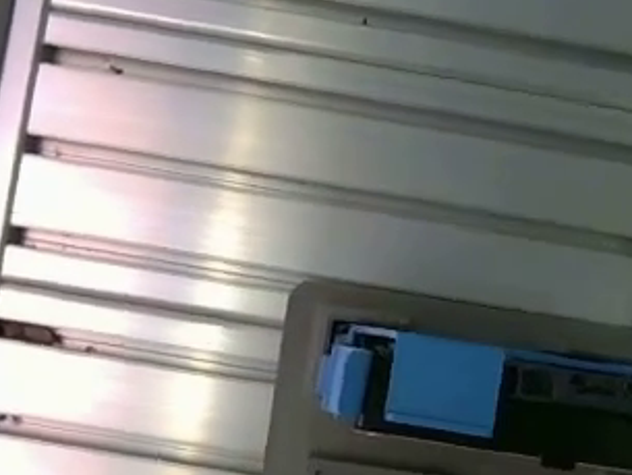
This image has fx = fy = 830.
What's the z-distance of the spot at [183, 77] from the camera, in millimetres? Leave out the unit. 367
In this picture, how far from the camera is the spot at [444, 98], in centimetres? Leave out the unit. 36.2
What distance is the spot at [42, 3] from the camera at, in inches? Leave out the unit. 14.5
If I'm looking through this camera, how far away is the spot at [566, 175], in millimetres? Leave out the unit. 357
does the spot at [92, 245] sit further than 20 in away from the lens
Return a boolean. false
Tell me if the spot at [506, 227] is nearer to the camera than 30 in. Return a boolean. true
